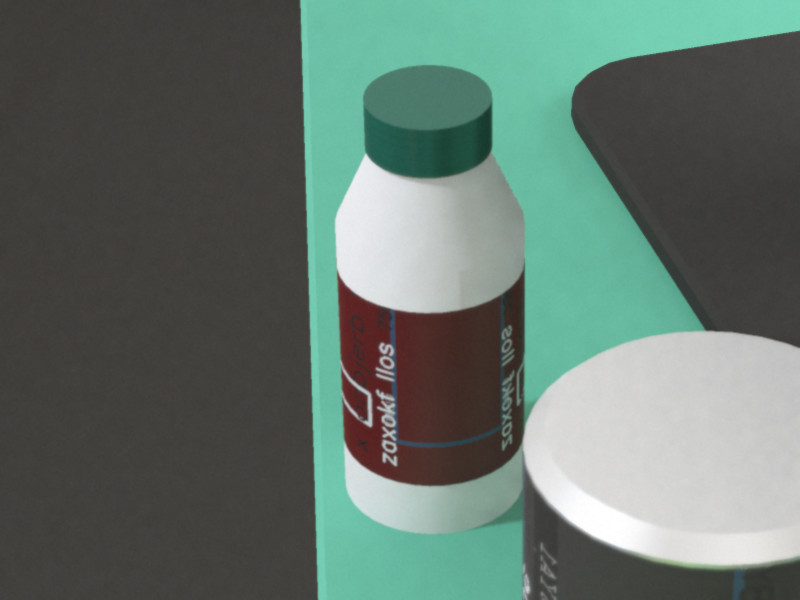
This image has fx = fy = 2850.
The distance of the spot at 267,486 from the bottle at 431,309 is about 1363 mm.
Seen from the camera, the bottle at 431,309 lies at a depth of 667 mm.
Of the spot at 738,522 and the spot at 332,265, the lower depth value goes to the spot at 738,522.
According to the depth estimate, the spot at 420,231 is 660 mm from the camera.
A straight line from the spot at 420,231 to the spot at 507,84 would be 236 mm long.
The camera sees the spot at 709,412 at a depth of 560 mm.
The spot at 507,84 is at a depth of 888 mm.
